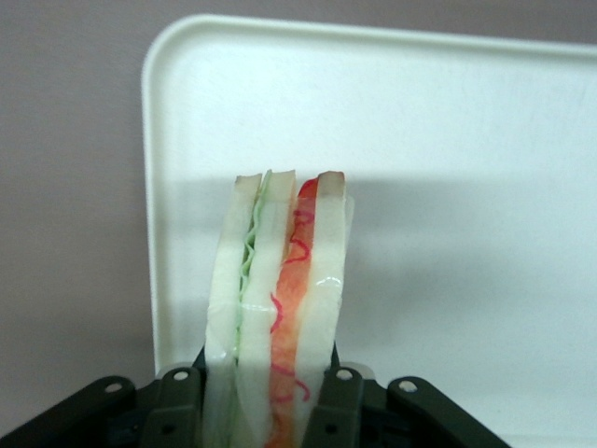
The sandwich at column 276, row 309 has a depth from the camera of 12 centimetres.
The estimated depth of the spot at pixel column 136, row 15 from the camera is 18 centimetres.
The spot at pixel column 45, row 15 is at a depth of 18 centimetres.
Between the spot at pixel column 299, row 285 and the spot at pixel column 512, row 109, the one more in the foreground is the spot at pixel column 299, row 285.
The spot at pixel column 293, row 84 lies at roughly 19 centimetres from the camera.
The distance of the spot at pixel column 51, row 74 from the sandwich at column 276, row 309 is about 18 centimetres.
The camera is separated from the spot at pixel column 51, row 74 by 19 centimetres.
